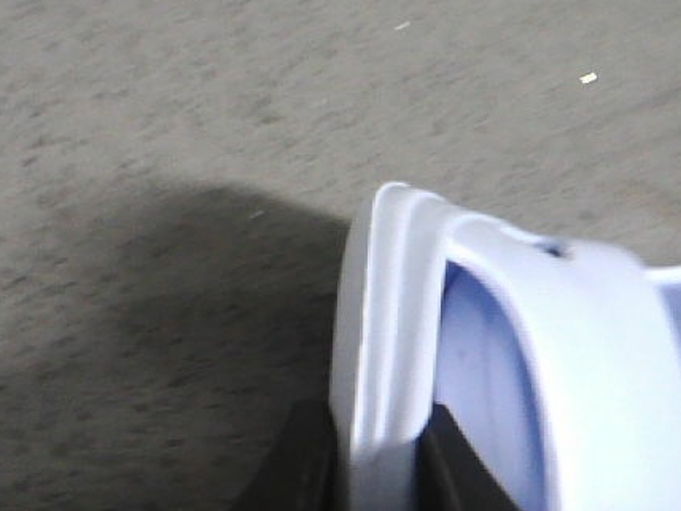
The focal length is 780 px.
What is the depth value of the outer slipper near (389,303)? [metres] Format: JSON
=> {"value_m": 0.126}
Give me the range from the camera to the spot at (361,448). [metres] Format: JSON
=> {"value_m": 0.104}
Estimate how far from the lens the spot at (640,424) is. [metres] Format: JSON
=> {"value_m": 0.169}
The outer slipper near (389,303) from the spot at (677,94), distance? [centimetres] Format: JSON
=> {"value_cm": 45.7}
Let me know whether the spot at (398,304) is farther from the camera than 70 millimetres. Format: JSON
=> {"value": true}
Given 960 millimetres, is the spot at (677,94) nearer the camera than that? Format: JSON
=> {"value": true}
